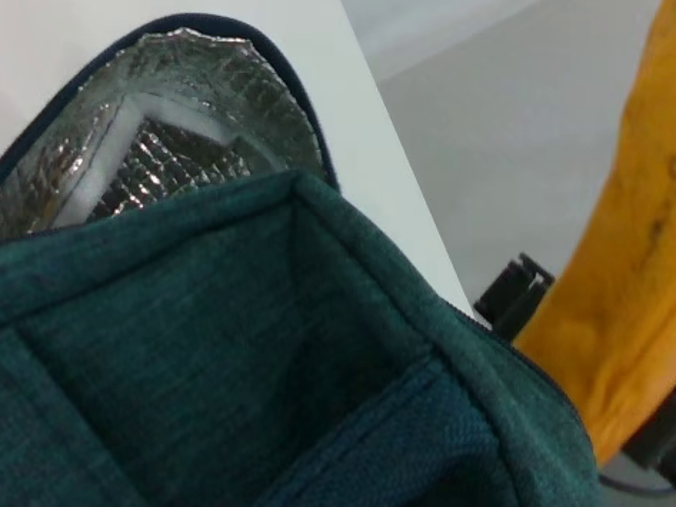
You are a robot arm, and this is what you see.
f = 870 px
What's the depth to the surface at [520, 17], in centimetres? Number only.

143.4

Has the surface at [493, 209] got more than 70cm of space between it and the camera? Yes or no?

Yes.

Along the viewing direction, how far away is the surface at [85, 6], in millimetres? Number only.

449

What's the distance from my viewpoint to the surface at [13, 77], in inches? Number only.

14.9

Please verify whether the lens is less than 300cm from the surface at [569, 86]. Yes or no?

Yes.

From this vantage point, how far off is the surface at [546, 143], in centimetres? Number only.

150.1

